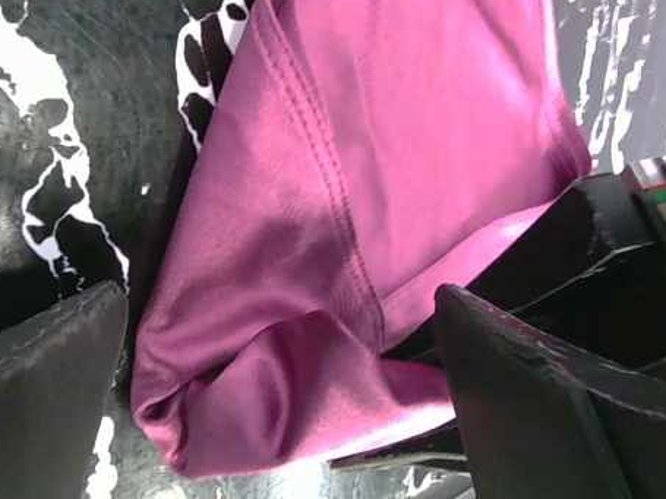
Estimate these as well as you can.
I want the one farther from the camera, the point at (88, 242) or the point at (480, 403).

The point at (88, 242).

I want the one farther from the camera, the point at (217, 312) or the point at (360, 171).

The point at (360, 171).

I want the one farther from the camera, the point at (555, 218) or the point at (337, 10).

The point at (337, 10).

